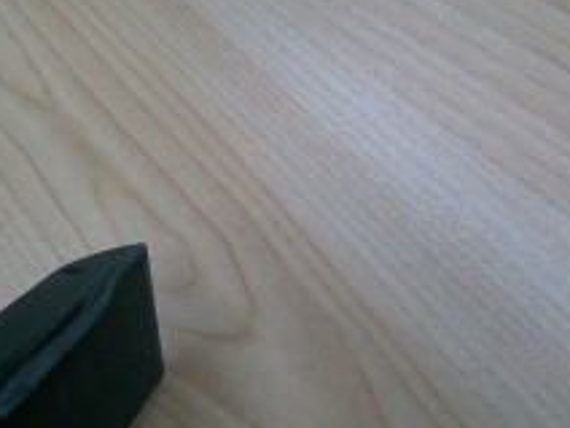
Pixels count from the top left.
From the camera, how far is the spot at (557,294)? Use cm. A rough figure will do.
10 centimeters.
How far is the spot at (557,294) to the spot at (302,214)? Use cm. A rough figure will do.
5 centimeters.
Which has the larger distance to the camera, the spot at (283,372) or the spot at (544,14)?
The spot at (544,14).
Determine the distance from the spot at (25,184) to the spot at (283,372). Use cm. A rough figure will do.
7 centimeters.
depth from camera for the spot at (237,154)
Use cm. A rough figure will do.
12 centimeters.
